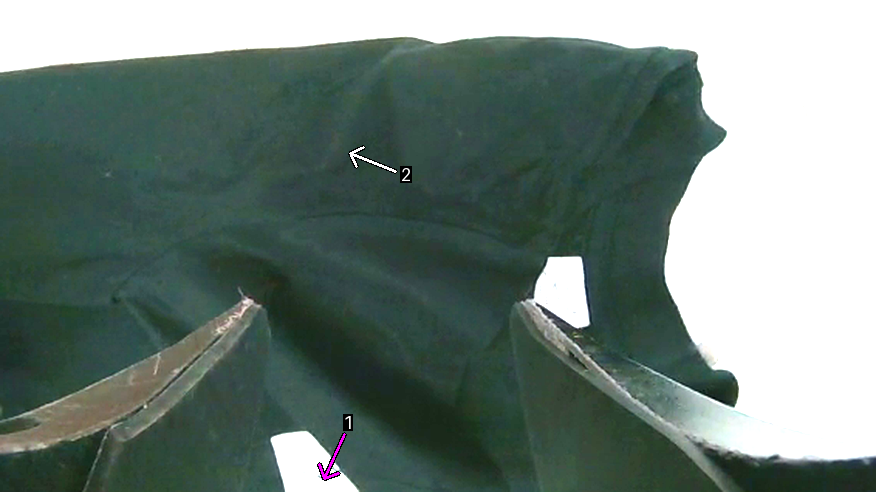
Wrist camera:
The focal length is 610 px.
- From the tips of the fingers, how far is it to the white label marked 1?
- Around 18.9 cm to the white label marked 1.
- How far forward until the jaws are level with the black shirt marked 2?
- That'd be 10.8 cm.
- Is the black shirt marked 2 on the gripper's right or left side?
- My answer: left.
